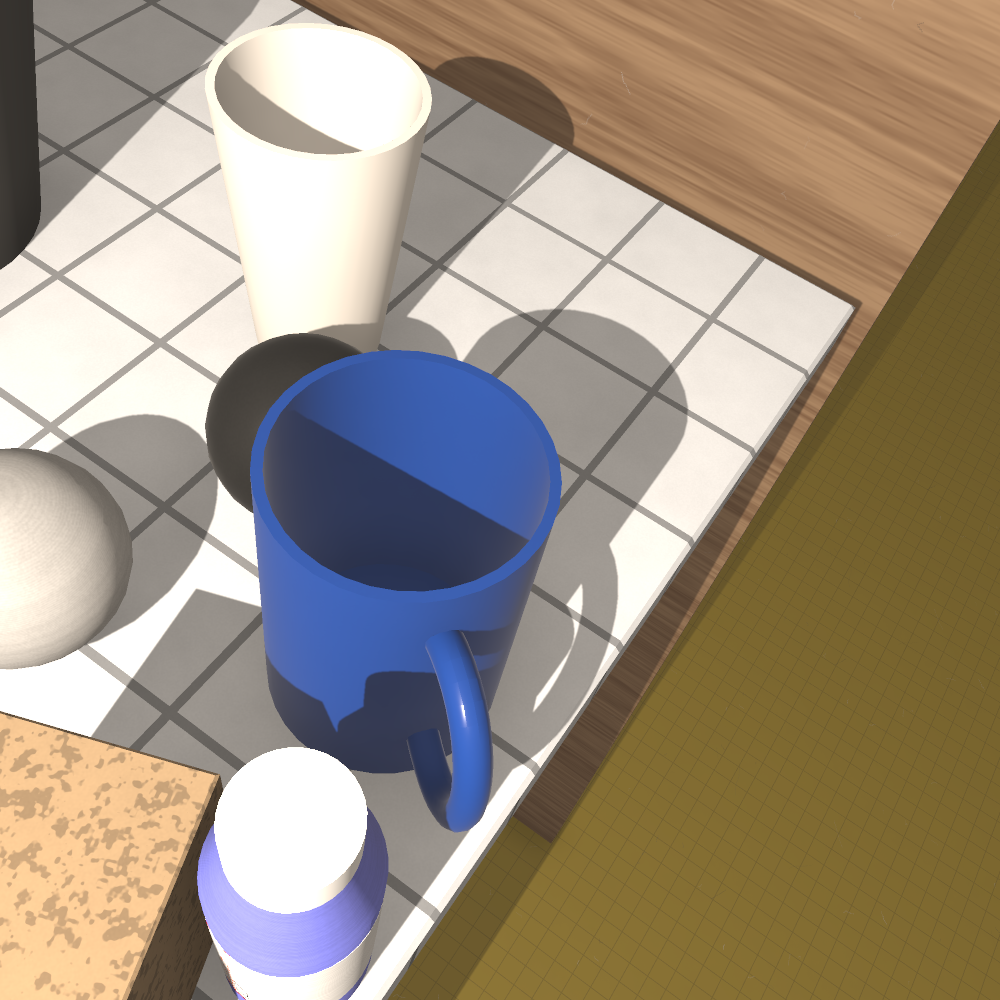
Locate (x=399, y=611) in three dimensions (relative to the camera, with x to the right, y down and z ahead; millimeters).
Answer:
(-23, 26, 245)

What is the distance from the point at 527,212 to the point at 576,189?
32mm

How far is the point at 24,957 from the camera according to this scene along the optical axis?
216 millimetres

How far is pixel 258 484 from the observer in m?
0.254

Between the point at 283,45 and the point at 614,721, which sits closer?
the point at 283,45

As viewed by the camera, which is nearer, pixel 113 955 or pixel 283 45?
pixel 113 955

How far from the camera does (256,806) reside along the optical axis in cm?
21.1

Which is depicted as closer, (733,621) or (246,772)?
(246,772)

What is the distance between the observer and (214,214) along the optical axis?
1.520 feet

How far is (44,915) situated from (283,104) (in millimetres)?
277

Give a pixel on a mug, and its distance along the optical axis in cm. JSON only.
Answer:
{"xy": [399, 517], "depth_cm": 34.7}

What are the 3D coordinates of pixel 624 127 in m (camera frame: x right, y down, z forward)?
(0.064, -0.192, 0.543)

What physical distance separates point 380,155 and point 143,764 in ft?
0.637

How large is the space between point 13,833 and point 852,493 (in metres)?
1.557

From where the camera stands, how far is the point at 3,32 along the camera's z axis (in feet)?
1.153

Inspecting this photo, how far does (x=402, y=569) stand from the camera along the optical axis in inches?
14.60

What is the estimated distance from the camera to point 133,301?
16.85 inches

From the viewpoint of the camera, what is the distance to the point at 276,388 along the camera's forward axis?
13.03 inches
